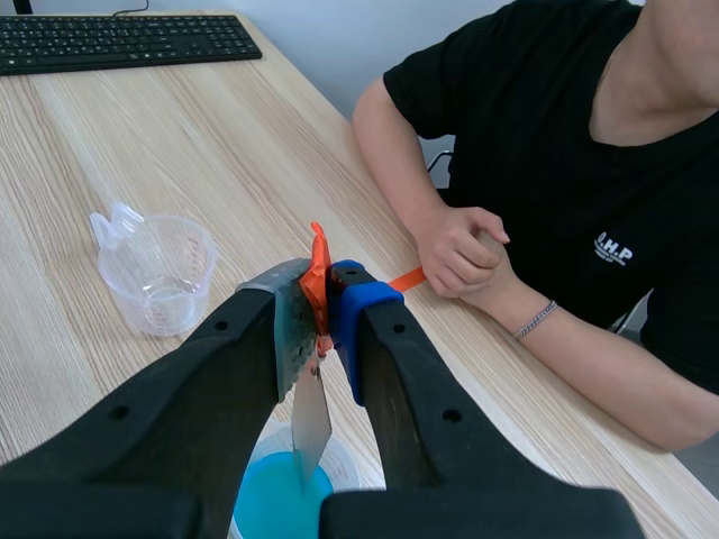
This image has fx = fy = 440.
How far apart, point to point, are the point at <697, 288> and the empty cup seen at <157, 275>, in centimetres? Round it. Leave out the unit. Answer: 57
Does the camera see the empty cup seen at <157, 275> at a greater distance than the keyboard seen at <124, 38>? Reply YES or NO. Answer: NO
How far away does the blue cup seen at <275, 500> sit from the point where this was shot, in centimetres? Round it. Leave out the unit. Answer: 35
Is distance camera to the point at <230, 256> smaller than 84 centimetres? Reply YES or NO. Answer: YES
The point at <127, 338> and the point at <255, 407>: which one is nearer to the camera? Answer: point at <255, 407>
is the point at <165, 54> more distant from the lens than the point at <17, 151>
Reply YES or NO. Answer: YES
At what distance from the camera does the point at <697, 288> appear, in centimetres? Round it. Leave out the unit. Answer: 47
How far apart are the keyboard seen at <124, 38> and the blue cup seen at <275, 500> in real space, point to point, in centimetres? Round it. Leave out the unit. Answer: 69
